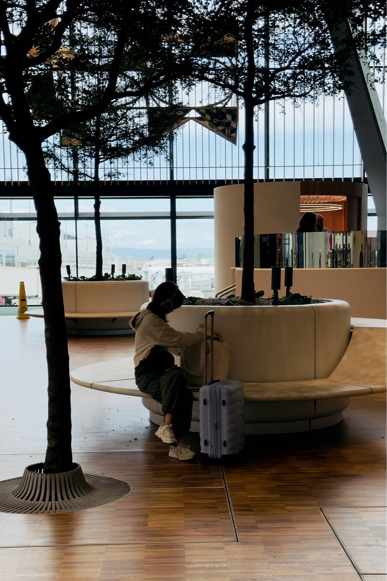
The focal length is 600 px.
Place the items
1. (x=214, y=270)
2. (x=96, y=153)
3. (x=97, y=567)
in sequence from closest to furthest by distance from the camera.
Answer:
(x=97, y=567) < (x=96, y=153) < (x=214, y=270)

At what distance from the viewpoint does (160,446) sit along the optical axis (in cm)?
426

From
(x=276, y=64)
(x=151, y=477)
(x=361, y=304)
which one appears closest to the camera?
(x=151, y=477)

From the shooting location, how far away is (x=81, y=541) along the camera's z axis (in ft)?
9.08

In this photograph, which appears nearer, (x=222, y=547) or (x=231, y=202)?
(x=222, y=547)

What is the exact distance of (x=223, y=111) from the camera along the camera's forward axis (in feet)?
54.8

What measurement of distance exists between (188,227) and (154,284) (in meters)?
2.10

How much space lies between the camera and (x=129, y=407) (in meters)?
5.54

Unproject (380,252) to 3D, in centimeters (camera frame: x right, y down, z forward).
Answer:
(261, -53, 837)

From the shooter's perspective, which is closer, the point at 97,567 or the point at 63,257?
the point at 97,567

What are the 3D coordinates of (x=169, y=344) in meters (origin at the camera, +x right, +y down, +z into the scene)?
(-0.16, 0.36, 4.07)

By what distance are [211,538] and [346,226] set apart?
10718 millimetres

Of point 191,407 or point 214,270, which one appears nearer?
point 191,407

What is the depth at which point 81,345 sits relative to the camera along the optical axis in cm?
1018

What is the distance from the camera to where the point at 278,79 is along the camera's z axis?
516 centimetres

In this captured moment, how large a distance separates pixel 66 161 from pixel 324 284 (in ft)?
26.3

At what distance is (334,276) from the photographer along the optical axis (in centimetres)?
824

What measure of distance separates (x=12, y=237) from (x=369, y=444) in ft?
49.2

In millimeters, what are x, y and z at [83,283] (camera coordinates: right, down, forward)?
(-2137, -127, 11656)

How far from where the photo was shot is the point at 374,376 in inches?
176

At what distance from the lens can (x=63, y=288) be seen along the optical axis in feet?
40.2

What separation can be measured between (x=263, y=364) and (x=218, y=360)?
0.40 metres

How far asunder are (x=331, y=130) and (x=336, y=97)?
52.4 inches
